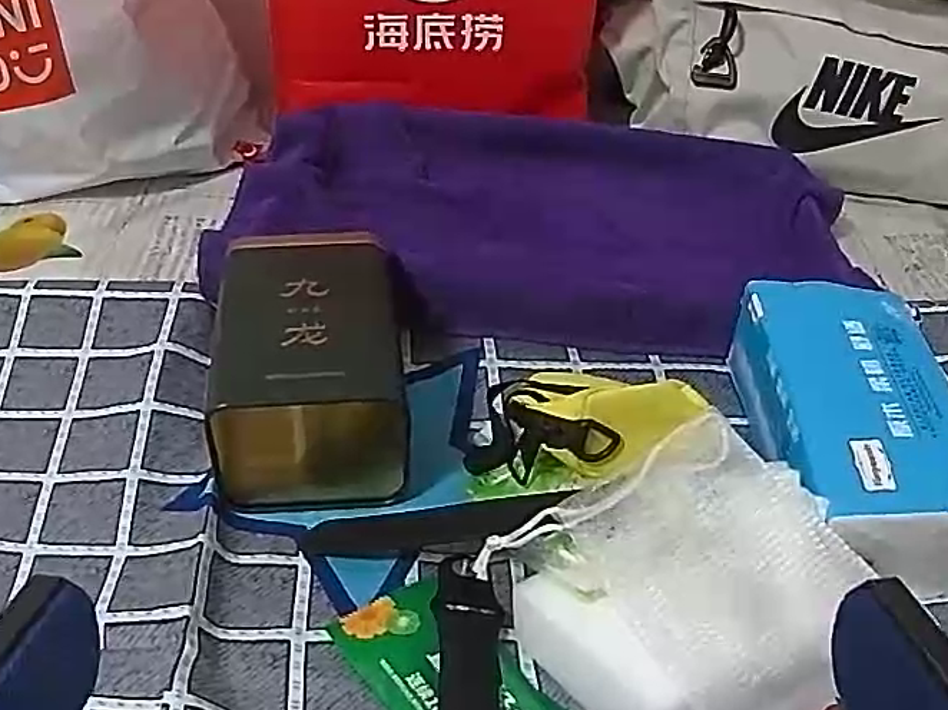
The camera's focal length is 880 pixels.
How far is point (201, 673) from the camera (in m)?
0.288
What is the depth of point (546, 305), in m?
0.444
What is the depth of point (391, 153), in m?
0.599
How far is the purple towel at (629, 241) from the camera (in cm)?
51.0
